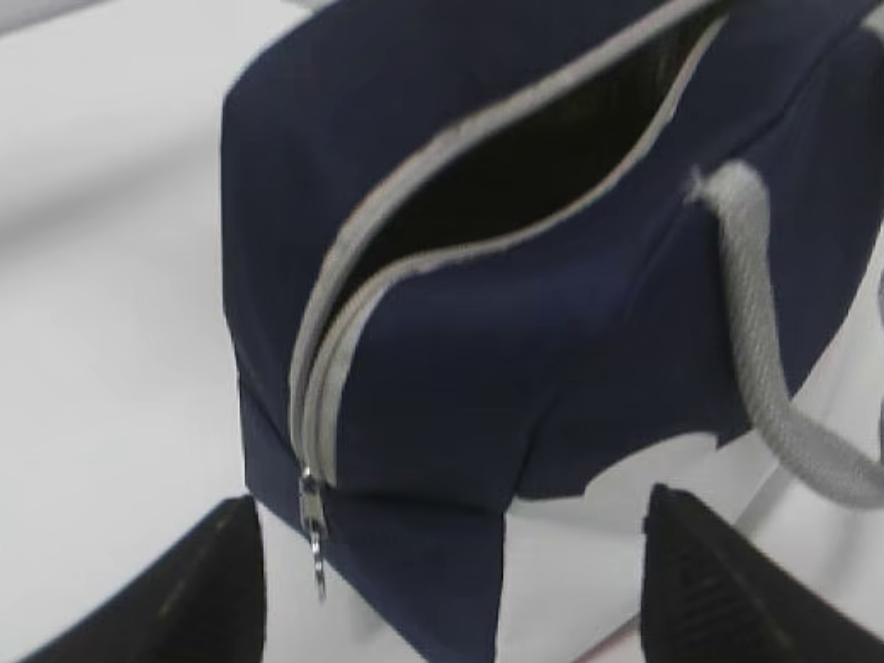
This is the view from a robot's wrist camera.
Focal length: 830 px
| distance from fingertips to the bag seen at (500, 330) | 6.9 cm. |
